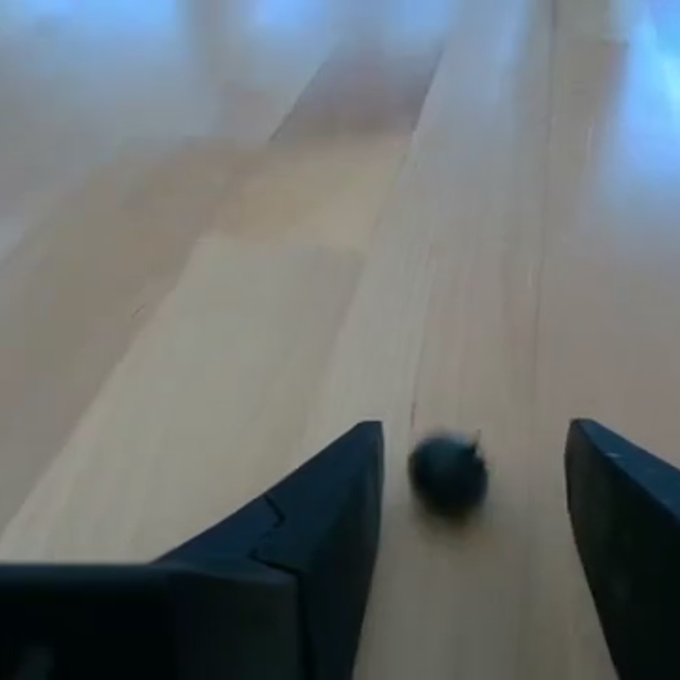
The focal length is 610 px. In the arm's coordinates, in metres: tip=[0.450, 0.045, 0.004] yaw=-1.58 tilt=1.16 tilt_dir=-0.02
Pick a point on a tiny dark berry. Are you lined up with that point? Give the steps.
Tiny dark berry: pixel (450, 473)
Where the gripper would land if it went straight down: (478, 461)
Offset right in the picture ≈ -0.005 m
Offset up in the picture ≈ -0.002 m
Picture right, in the arm's axes = (cos(yaw), sin(yaw)) = (cos(-1.58), sin(-1.58)) = (-0.009, -1.000)
Picture up, in the arm's axes = (-sin(yaw), cos(yaw)) = (1.000, -0.009)
Move = offset right × picture right + offset up × picture up = -0.005 × (-0.009, -1.000) + (-0.002) × (1.000, -0.009) = (-0.002, 0.005) m
Goal = tip + move = (0.450, 0.045) + (-0.002, 0.005) = (0.448, 0.050) m
Distance to move = √((-0.002)² + 0.005²) = 0.005 m
Lined up (within 0.02 m)? 0.005 < 0.02, so yes
